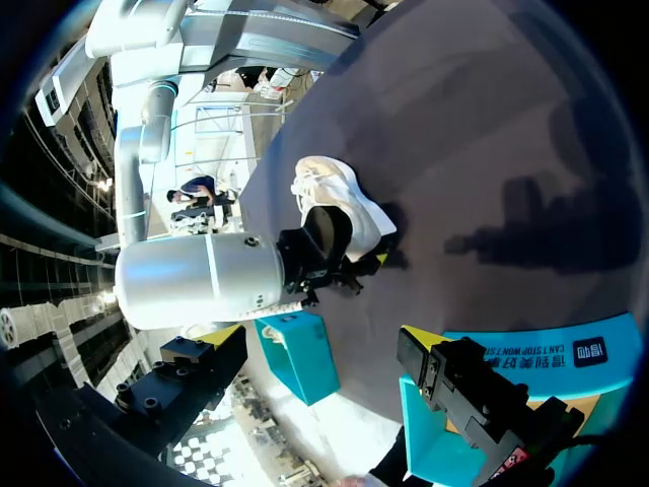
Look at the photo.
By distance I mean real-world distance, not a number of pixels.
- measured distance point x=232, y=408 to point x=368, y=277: 1114 cm
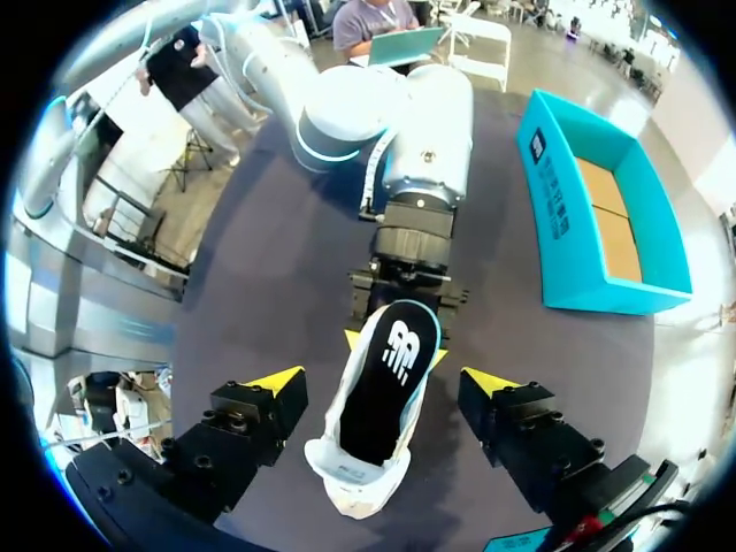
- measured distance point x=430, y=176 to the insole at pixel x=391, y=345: 16 cm
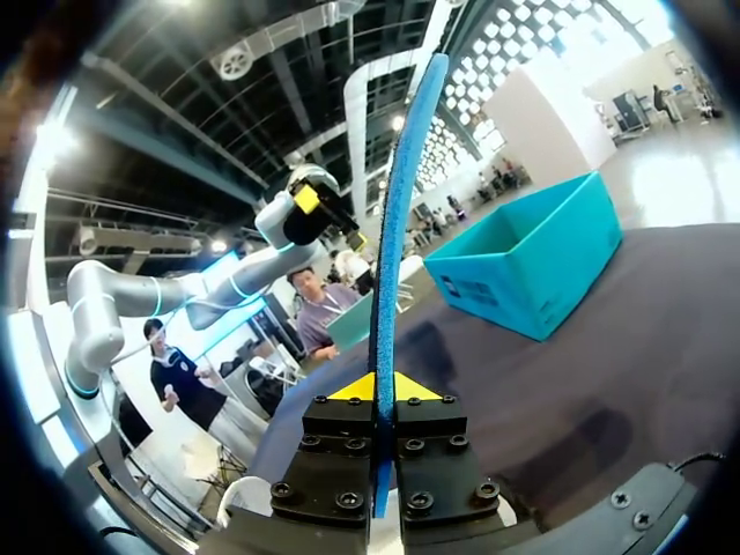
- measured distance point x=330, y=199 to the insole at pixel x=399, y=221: 33 cm
